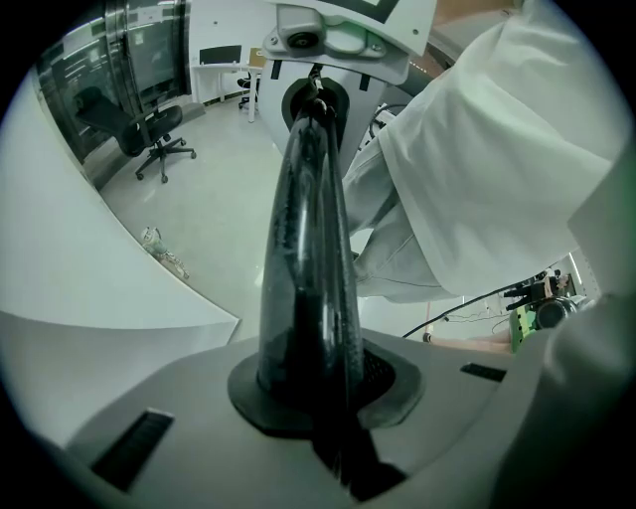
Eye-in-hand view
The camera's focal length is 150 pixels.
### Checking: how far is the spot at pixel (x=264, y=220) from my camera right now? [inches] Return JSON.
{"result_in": 42.8}

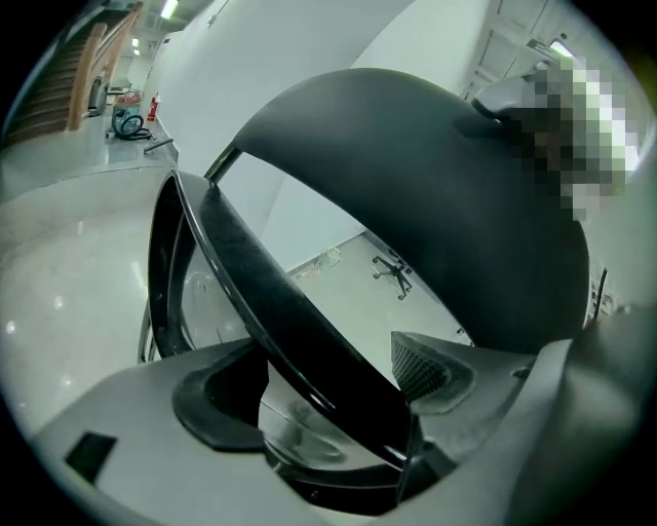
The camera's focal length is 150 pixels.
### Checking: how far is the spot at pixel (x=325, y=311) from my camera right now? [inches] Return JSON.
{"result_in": 38.9}

